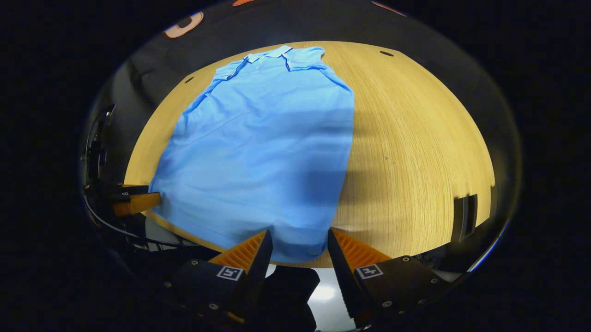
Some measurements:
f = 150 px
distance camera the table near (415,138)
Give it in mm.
Its depth is about 148 mm.

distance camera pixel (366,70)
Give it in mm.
Its depth is about 226 mm.

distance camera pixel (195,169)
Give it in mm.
Its depth is about 168 mm.

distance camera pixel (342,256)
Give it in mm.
Its depth is about 87 mm.

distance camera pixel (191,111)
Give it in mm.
Its depth is about 227 mm.

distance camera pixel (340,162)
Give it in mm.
Its depth is about 149 mm.

